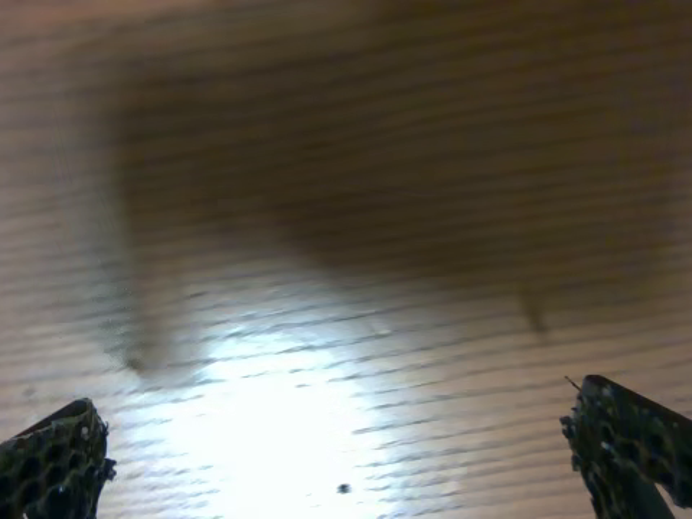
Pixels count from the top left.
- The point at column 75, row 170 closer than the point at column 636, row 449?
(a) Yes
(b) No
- (b)
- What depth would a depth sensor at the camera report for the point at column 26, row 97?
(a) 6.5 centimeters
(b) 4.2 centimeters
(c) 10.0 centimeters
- (c)
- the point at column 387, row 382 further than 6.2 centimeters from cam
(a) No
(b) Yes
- (b)
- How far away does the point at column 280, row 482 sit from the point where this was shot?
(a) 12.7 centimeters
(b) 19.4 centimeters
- (a)
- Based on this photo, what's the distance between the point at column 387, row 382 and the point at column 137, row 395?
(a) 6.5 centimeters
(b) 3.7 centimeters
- (a)
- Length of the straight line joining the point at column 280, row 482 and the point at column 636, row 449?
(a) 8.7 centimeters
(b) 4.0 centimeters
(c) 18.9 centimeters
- (a)
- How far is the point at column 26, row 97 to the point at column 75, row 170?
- 1.9 centimeters
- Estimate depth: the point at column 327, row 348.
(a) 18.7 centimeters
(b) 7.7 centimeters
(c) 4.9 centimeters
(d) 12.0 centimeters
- (d)
